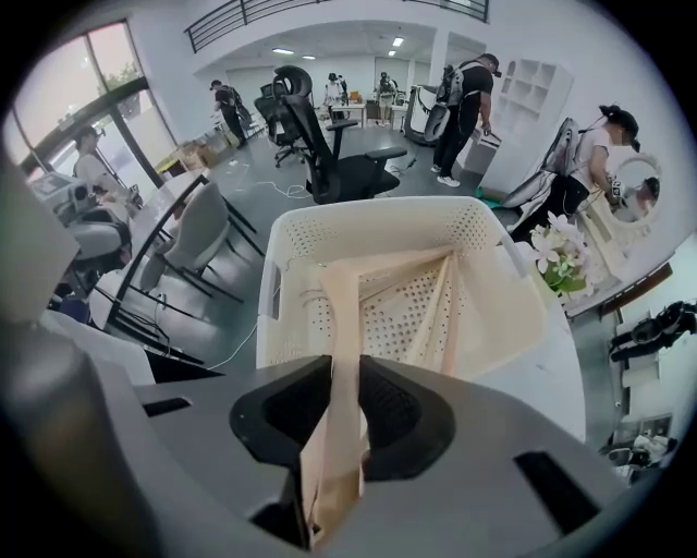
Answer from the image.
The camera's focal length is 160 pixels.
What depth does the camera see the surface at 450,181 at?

1701 millimetres

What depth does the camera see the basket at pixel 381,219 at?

271 millimetres

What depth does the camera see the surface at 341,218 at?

262 millimetres

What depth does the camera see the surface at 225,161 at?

2594 millimetres

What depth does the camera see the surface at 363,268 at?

333 millimetres

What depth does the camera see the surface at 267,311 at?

171 millimetres

